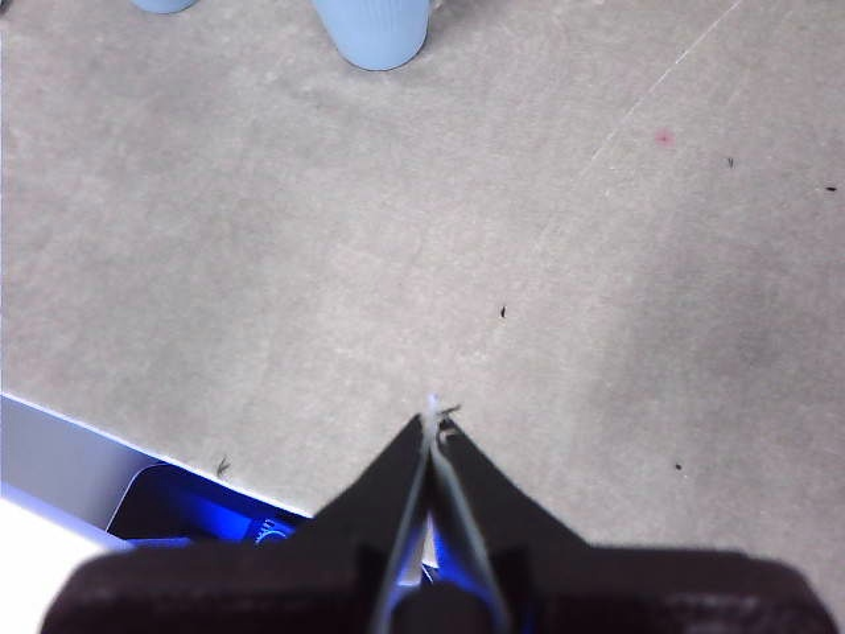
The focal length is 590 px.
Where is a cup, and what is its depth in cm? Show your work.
Location: (376, 33)
Edges: (330, 35), (425, 35)
Size in the image = 425 - 330 = 95 px
Actual size ~ 5.2 cm
Depth = focal length * actual size / size in the image = 590 * 5.2 / 95 = 32.3 cm
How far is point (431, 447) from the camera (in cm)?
11.2
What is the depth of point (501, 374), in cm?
30.6
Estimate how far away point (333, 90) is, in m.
0.35
